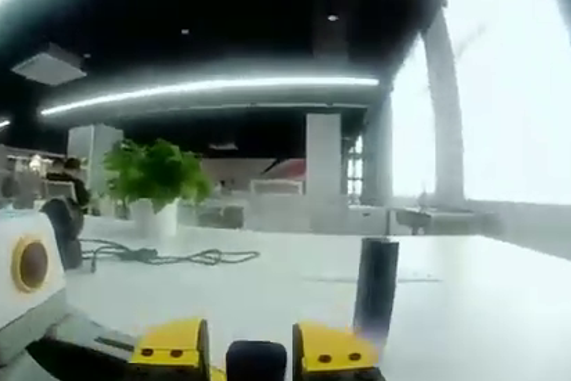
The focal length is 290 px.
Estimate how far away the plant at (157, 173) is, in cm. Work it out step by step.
Actual size ≈ 21.7 cm
Edge pixels: (157, 140), (157, 211)
Size in pixels = 211 - 140 = 71 px
Distance from the camera = focal length * actual size / size in pixels = 290 * 21.7 / 71 = 88.6 cm
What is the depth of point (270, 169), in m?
5.102
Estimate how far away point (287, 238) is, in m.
1.054
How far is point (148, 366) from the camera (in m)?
0.066
